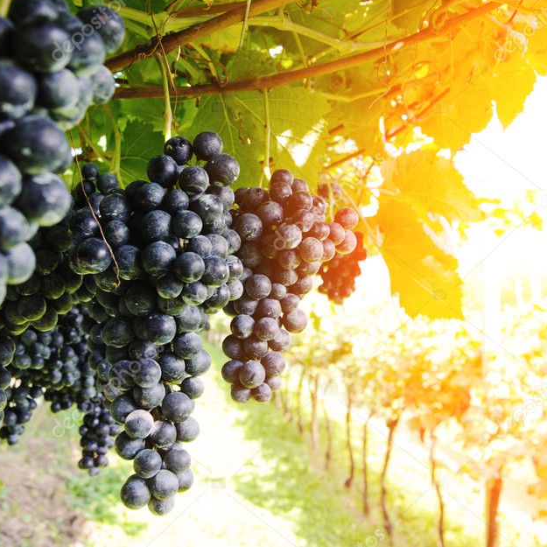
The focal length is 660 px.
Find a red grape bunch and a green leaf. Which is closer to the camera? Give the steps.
Red grape bunch: at (277, 277), depth ≈ 40.5 cm
Green leaf: at (284, 130), depth ≈ 50.6 cm
Compare the depths: 40.5 < 50.6
Closer: red grape bunch
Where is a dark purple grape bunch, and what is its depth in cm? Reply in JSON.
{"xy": [157, 300], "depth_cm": 33.3}
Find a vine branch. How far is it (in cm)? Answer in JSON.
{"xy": [338, 62], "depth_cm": 45.4}
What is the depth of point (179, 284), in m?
0.325
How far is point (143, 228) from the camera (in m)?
0.329
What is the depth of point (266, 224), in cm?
39.2
